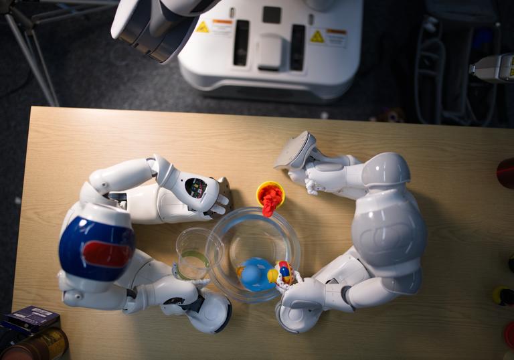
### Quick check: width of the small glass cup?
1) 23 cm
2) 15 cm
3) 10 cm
3

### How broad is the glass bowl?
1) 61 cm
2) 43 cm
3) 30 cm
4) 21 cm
4

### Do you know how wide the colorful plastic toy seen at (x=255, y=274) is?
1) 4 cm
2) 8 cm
2

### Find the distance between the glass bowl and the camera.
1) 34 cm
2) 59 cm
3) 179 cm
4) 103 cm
4

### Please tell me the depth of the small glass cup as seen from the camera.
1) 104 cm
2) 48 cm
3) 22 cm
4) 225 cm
1

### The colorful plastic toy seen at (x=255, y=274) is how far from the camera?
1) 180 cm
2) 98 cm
2

